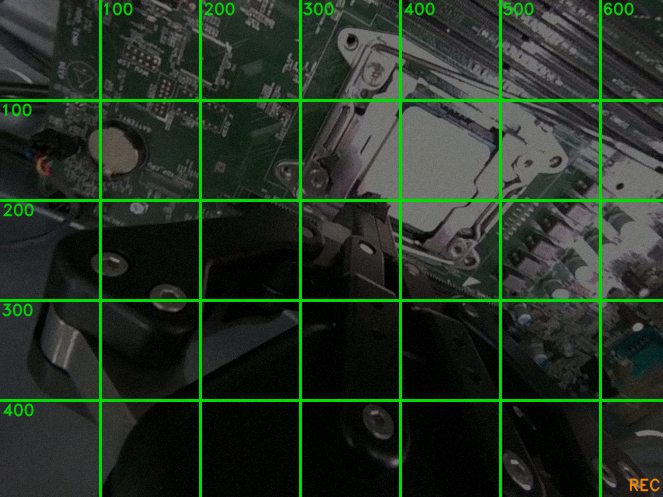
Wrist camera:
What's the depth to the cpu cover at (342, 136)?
6.2 inches

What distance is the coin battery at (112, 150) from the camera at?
6.5 inches

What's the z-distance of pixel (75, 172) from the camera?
7.0 inches

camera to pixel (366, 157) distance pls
6.3 inches

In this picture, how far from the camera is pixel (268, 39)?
5.7 inches

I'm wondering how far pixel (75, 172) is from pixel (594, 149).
8.5 inches

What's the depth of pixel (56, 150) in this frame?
6.2 inches

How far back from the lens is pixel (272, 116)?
6.3 inches

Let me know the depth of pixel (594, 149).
6.4 inches

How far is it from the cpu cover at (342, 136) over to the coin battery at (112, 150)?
3.7 inches

